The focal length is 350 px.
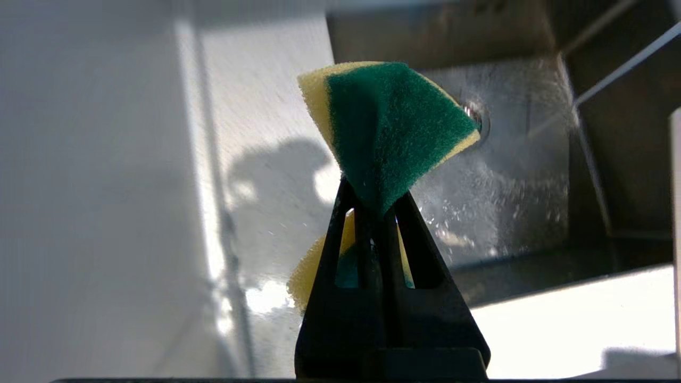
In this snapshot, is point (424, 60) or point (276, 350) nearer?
point (276, 350)

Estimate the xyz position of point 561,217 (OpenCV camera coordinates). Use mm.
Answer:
(412, 38, 640)

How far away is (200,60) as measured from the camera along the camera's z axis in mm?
416

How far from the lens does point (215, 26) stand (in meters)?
0.43

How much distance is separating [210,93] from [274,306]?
10.33 inches

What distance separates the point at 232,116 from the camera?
1.373ft

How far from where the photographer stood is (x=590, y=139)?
64.9 centimetres

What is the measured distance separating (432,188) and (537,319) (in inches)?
11.36

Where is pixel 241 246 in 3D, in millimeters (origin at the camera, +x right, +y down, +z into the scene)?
(-113, 56, 394)

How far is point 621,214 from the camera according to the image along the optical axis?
2.026 feet

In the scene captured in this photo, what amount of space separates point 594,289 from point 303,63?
449 millimetres

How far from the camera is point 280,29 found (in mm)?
440

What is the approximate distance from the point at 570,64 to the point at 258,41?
58.9 centimetres

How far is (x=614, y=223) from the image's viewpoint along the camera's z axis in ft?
2.07

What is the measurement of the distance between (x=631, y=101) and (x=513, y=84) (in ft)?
0.62

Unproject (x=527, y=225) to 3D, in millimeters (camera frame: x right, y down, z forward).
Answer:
(345, 52, 634)

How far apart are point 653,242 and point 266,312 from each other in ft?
2.05

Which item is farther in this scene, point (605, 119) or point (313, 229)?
point (605, 119)

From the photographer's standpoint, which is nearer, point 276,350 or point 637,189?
point 276,350

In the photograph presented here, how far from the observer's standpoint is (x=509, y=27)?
0.54m

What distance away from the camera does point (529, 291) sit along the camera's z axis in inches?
16.28
